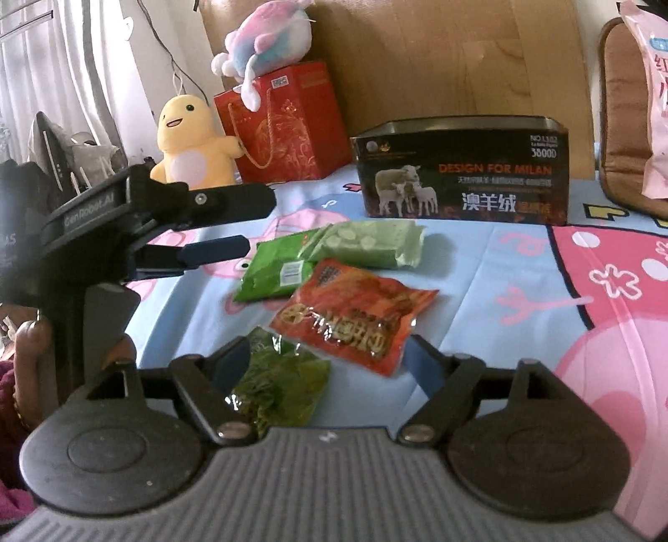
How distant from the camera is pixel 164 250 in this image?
0.679 feet

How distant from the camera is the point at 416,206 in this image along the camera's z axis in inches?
10.66

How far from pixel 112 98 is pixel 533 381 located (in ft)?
3.99

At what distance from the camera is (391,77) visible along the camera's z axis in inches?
16.11

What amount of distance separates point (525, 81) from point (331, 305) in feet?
1.26

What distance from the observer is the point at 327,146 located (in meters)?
0.48

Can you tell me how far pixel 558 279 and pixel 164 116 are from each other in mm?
579

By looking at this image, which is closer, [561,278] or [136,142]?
[561,278]

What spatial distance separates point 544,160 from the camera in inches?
7.37

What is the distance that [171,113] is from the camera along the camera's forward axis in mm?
435

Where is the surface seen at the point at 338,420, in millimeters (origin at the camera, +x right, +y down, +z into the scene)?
(6, 71, 133)

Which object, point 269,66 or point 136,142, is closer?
point 269,66

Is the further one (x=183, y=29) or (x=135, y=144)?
(x=135, y=144)

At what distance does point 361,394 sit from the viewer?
0.14m

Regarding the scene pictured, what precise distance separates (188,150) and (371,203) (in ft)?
1.19

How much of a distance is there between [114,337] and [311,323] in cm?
12.2

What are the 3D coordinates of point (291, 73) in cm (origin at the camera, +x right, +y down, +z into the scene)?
(-5.0, -28.5, 39.1)

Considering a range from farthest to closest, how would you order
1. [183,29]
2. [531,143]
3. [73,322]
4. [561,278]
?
[183,29], [531,143], [561,278], [73,322]

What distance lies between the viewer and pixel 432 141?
230 millimetres

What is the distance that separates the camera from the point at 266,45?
0.36 m

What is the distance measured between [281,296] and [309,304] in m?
0.04

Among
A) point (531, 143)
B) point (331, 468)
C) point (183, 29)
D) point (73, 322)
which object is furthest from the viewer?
point (183, 29)

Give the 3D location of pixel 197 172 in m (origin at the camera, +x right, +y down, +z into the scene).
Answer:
(-0.225, -0.167, 0.497)
